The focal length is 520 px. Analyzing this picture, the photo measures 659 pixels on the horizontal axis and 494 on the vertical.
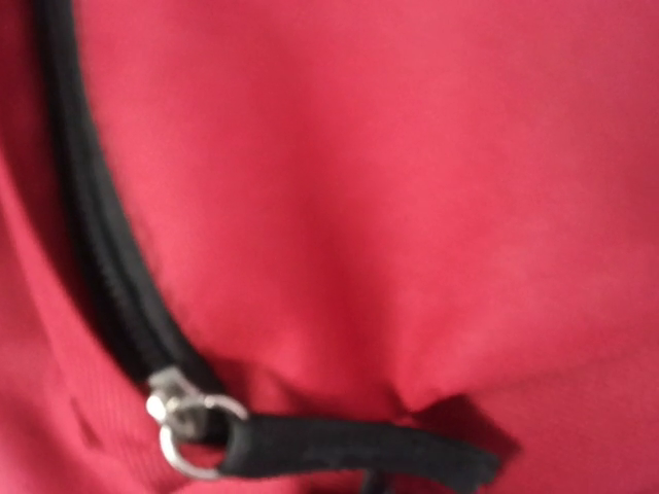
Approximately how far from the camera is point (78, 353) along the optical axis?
0.073 m

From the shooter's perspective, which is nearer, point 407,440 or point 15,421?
point 407,440

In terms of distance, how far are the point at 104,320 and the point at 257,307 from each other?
0.023 m

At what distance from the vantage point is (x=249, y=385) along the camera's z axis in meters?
0.081

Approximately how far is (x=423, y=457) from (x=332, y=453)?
1.7 centimetres

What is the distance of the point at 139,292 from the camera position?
0.075 meters

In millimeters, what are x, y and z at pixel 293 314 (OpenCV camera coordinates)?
(-5, 10, 79)

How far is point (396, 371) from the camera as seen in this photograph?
0.283 feet

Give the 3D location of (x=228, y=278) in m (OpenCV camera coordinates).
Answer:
(-0.014, 0.005, 0.077)

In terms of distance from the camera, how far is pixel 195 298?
77 millimetres

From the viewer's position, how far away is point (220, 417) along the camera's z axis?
0.244 ft

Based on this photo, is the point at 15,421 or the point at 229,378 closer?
the point at 229,378

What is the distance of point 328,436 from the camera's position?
79mm

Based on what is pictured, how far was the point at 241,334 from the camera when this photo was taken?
7.8cm

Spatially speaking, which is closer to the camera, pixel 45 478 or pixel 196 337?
pixel 196 337

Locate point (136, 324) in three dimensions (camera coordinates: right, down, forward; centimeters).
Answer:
(-2.8, 1.1, 7.5)

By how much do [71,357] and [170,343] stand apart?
0.61 inches

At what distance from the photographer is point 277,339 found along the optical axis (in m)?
0.079

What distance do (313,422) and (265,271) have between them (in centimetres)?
2.4

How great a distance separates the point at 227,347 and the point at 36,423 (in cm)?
6.3
